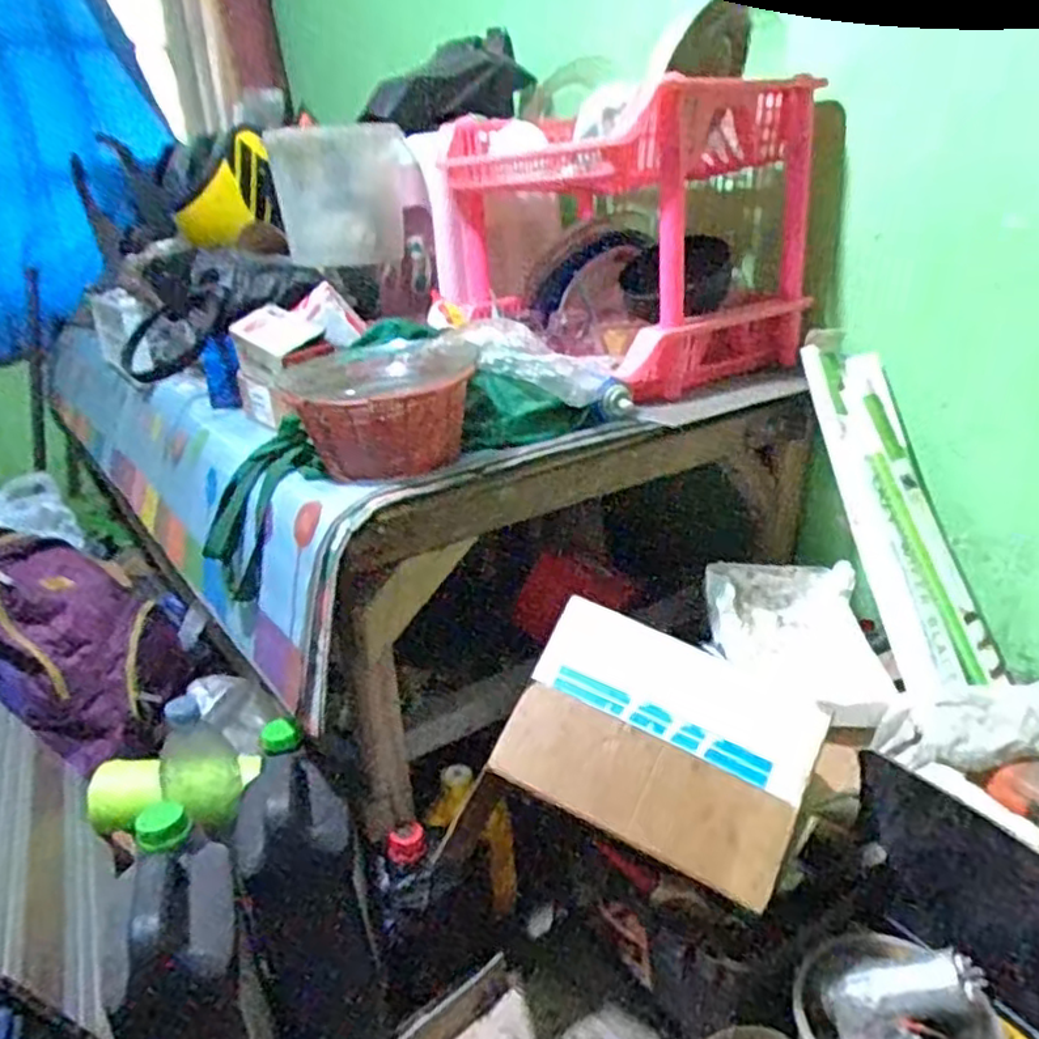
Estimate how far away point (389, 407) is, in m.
0.802
